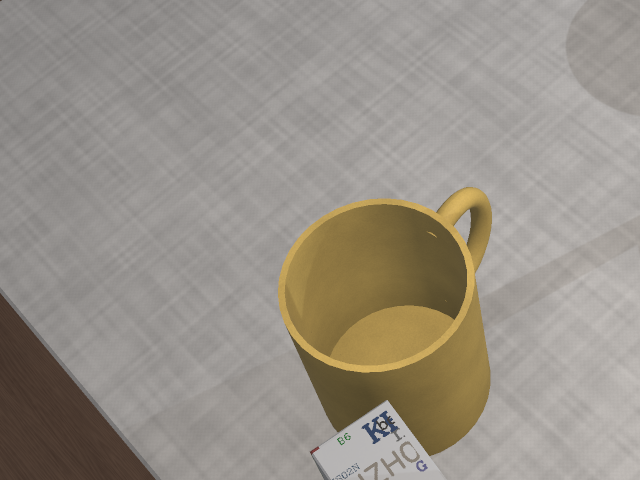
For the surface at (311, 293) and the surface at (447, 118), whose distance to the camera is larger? The surface at (447, 118).
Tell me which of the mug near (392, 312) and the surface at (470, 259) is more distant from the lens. The mug near (392, 312).
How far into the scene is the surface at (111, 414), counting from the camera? 24.3 in.
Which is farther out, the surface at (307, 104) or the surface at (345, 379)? The surface at (307, 104).
